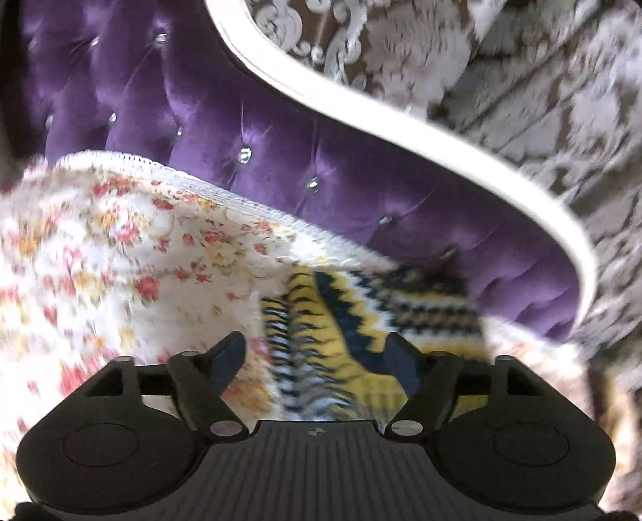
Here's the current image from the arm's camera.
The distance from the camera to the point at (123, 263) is 0.22 m.
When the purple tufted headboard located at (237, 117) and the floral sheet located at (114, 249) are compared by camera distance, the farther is the purple tufted headboard.
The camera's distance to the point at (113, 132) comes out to 0.30 m.
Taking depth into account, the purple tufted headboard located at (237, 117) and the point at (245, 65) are 0.07 m apart.
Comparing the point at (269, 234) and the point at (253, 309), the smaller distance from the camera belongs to the point at (253, 309).
